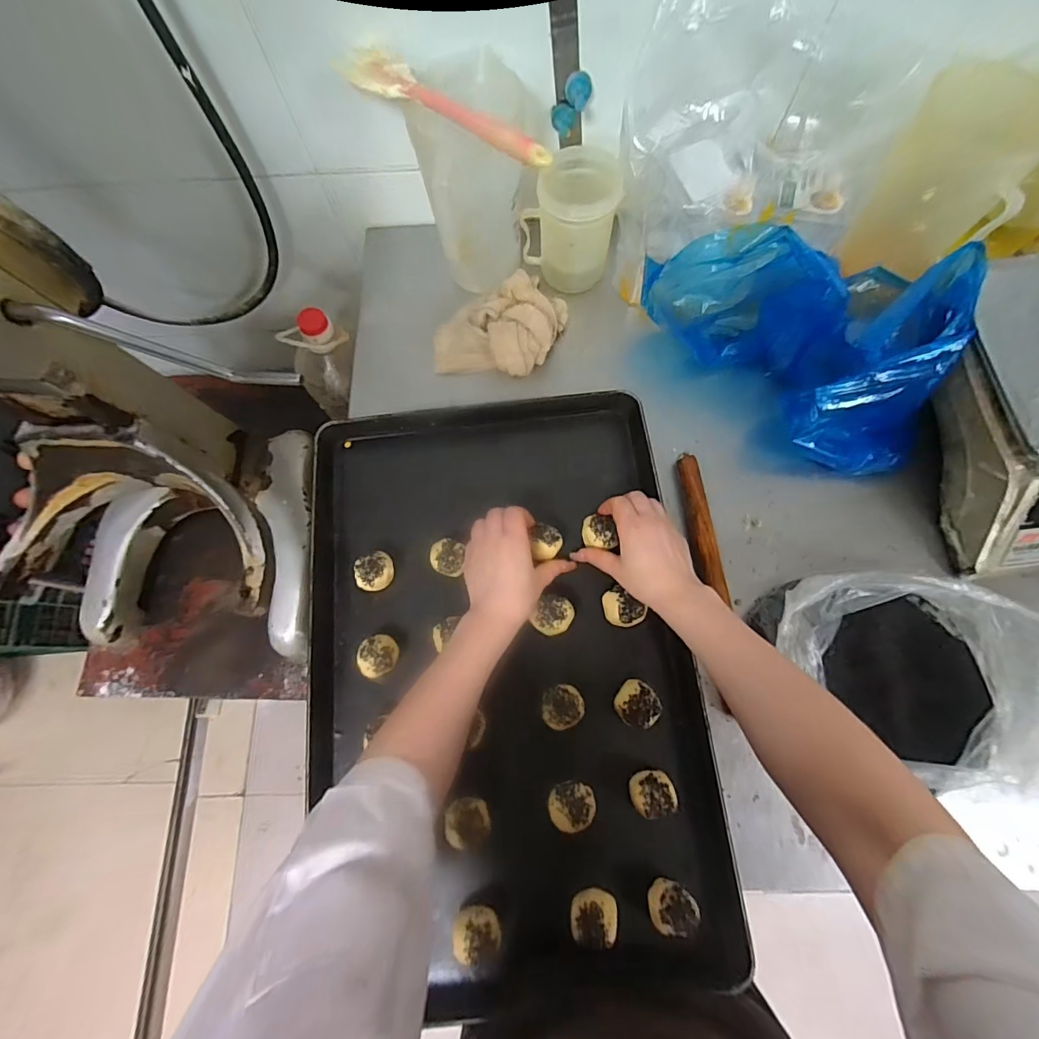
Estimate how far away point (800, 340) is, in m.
0.47
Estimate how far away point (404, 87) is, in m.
0.46
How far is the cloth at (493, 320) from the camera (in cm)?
62.9
